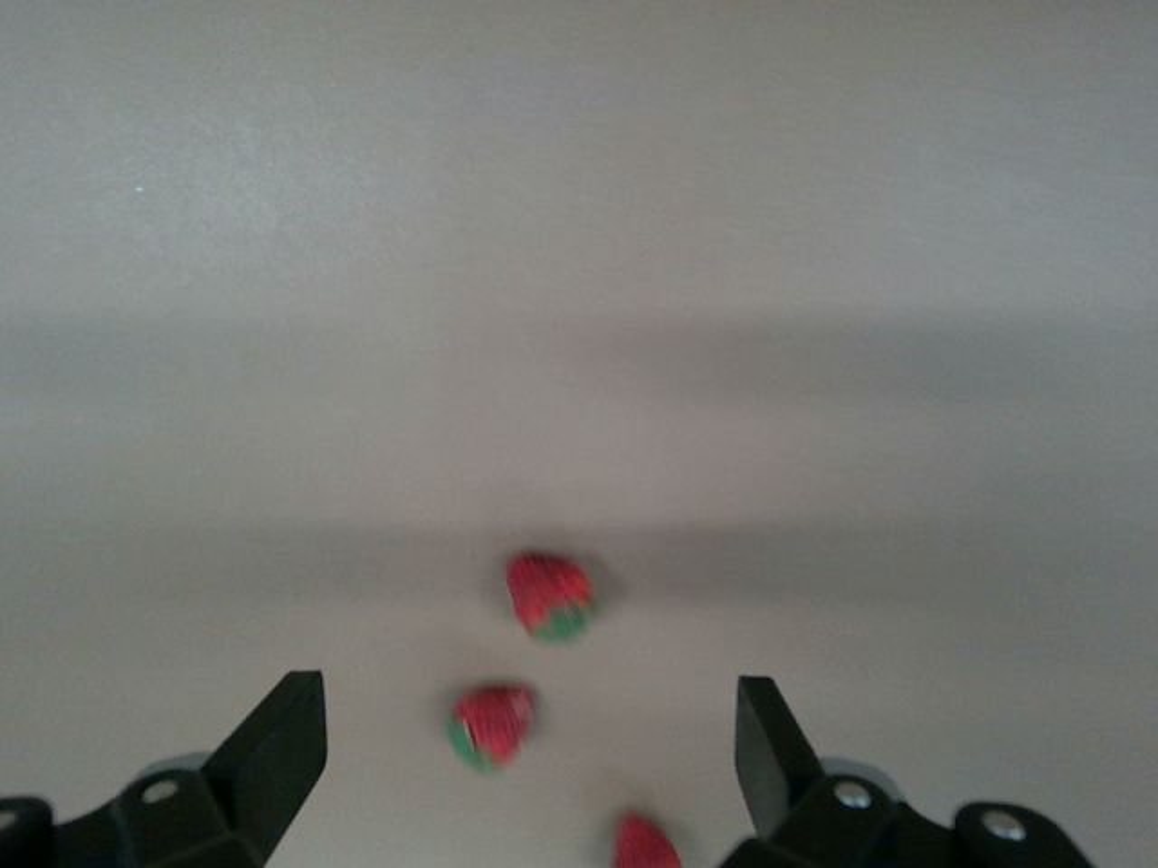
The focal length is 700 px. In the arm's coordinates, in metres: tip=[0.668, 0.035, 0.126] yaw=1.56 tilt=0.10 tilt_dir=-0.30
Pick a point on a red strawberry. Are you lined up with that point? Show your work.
Red strawberry: at (493, 715)
Spot straight below the gripper: (562, 517)
Offset right in the picture ≈ -0.030 m
Offset up in the picture ≈ -0.082 m
Picture right, in the arm's axes = (cos(yaw), sin(yaw)) = (cos(1.56), sin(1.56)) = (0.011, 1.000)
Picture up, in the arm's axes = (-sin(yaw), cos(yaw)) = (-1.000, 0.011)
Move = offset right * picture right + offset up * picture up = -0.030 * (0.011, 1.000) + (-0.082) * (-1.000, 0.011) = (0.082, -0.031) m
Goal = tip + move = (0.668, 0.035) + (0.082, -0.031) = (0.750, 0.004) m
Length of the move = sqrt(0.082^2 + (-0.031)^2) = 0.088 m
Lined up (within 0.02 m)? 0.088 >= 0.02, so no
